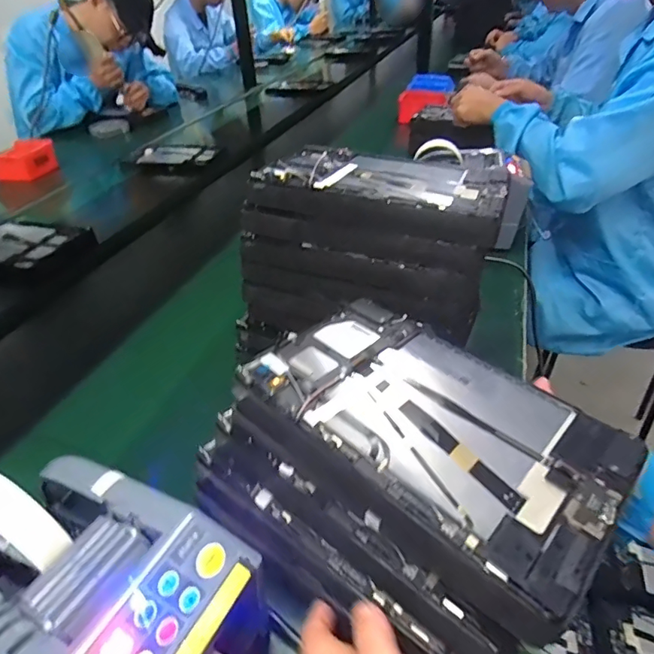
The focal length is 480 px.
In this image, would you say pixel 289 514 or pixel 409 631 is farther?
pixel 289 514

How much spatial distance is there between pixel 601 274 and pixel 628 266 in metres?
0.048

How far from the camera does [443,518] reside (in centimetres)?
25.4

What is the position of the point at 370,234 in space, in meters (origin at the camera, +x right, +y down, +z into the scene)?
(0.040, -0.087, 0.446)

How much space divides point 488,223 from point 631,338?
796mm

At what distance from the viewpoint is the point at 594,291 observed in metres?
0.989

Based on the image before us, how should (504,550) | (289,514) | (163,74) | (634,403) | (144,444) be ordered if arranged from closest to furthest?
(504,550) → (289,514) → (144,444) → (634,403) → (163,74)

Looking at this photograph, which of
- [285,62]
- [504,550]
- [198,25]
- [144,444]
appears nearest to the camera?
[504,550]

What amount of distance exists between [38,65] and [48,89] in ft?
0.219

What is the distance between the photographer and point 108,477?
1.008 ft

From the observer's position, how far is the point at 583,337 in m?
1.010

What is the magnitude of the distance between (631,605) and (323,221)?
90.4 cm

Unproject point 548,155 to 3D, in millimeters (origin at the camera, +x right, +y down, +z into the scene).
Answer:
(394, -305, 851)

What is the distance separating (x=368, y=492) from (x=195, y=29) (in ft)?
8.747

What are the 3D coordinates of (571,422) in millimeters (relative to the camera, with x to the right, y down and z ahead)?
(161, 63, 314)

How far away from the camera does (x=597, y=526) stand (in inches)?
10.03

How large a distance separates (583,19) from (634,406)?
1.114 metres

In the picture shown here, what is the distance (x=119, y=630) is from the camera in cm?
23.2

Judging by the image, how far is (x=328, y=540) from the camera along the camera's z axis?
1.037 ft

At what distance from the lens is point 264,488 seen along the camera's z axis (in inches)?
13.82

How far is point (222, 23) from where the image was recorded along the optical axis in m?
2.424

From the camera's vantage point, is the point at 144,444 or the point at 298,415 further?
the point at 144,444
